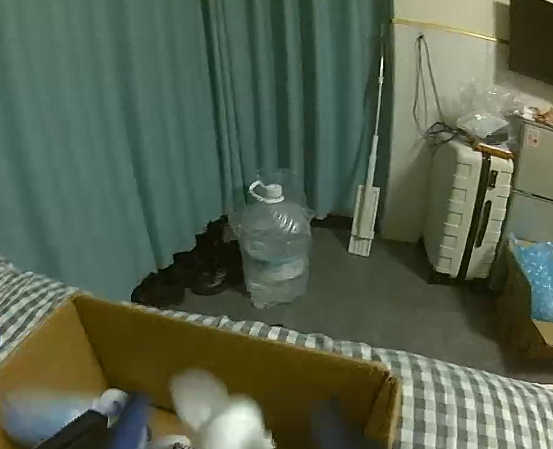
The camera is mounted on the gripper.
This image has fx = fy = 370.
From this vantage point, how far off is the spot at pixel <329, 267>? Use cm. Depth: 164.1 cm.
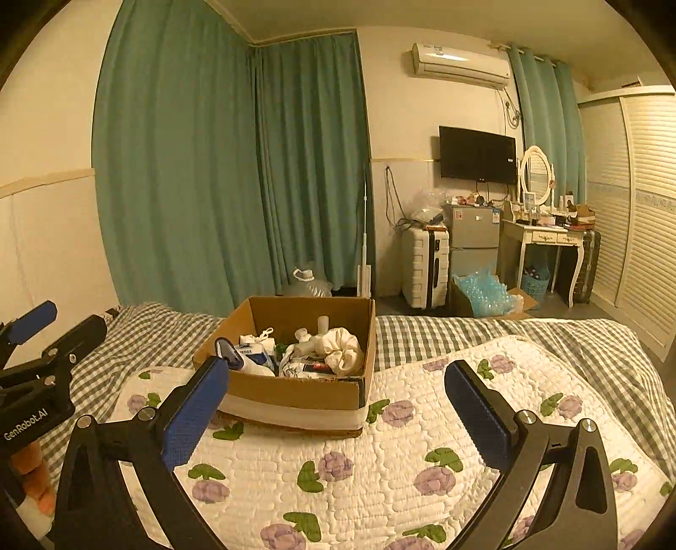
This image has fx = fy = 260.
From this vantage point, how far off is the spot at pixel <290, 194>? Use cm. Depth: 196.9 cm.
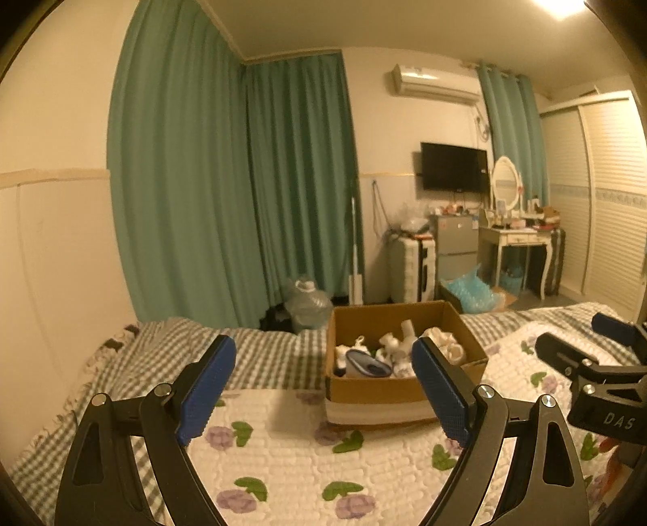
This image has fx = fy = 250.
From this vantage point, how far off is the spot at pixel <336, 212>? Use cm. Depth: 201.9 cm.
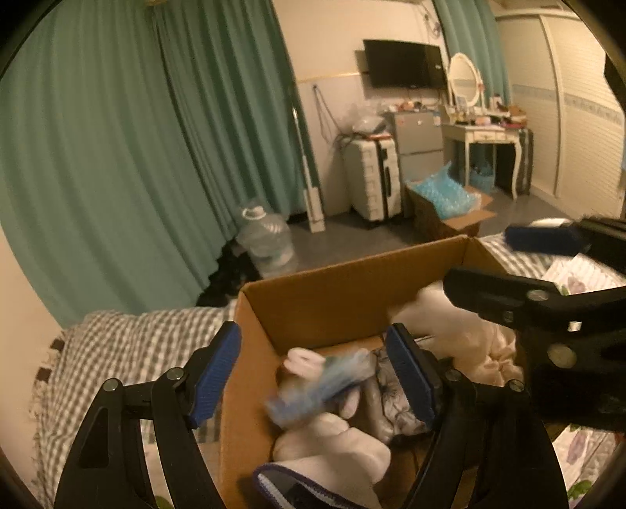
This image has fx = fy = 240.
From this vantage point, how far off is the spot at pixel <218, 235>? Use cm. Depth: 174.9 cm.
